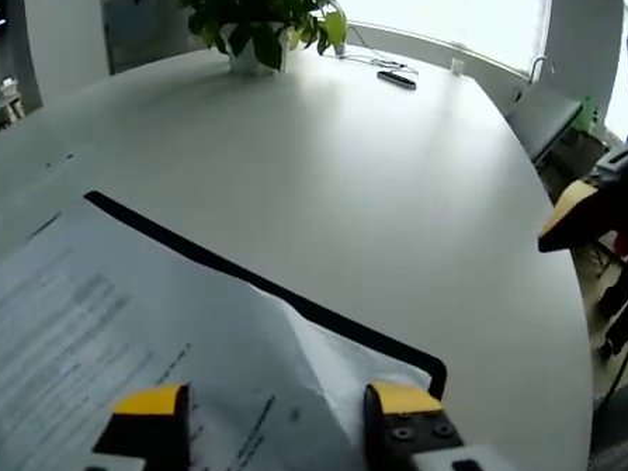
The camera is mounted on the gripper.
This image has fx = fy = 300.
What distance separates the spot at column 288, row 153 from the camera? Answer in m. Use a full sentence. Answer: Relative to the camera, the spot at column 288, row 153 sits at a depth of 0.298 meters.
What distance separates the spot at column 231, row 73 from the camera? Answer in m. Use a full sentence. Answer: From the lens, the spot at column 231, row 73 is about 0.604 meters away.
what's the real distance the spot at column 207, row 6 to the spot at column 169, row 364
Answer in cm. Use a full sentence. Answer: The spot at column 207, row 6 and the spot at column 169, row 364 sit about 65.9 centimeters from each other.
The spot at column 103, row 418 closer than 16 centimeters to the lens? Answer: yes
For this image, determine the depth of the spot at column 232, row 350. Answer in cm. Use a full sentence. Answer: The distance from the camera to the spot at column 232, row 350 is 12.5 centimeters.
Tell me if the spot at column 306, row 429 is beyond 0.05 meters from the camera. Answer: yes
